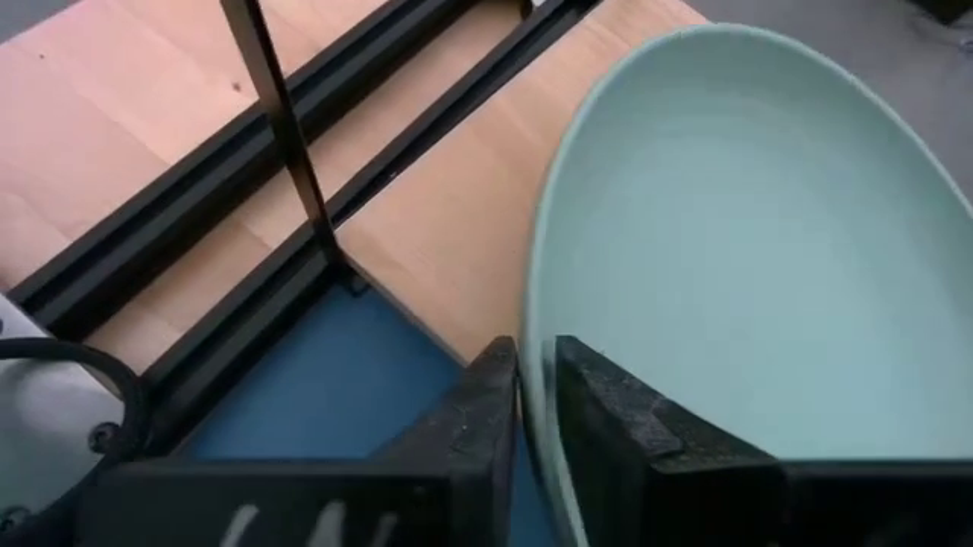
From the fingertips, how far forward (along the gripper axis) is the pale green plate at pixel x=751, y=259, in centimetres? 6.5 cm
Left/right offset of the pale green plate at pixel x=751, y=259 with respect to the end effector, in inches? right 3.1 in
